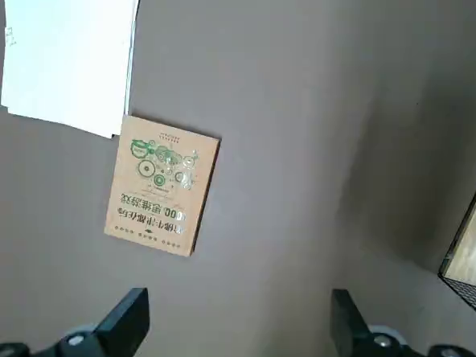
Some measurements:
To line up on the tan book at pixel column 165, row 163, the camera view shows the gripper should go up.
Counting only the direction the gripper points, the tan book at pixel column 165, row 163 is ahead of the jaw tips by 405mm.
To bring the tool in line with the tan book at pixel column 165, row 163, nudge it left.
